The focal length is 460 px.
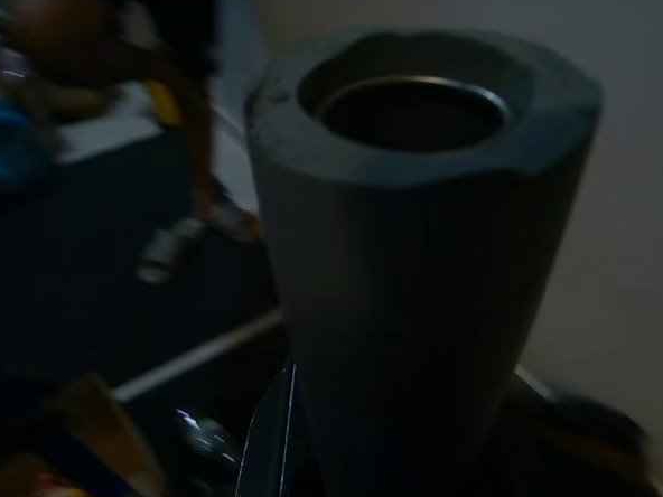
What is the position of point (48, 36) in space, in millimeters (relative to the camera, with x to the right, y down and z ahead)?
(-511, -383, 824)

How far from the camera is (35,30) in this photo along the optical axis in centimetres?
81.3

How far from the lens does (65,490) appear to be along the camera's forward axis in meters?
0.80

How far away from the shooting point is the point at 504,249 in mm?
44

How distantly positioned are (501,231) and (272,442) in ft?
0.15

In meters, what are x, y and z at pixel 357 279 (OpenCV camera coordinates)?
(0.003, 0.003, 0.045)

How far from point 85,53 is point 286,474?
102.1 cm

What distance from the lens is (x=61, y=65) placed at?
2.829 ft

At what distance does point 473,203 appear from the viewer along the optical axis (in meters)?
0.04

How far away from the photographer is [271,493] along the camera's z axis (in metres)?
0.06

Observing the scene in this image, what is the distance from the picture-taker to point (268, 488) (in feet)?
0.20

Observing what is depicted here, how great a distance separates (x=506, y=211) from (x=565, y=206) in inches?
0.40

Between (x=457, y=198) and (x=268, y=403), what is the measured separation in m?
0.05

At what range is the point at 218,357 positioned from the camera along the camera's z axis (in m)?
1.01

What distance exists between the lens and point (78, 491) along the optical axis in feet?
2.63

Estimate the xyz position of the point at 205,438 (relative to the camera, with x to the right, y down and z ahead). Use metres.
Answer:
(-0.230, 0.346, 0.827)
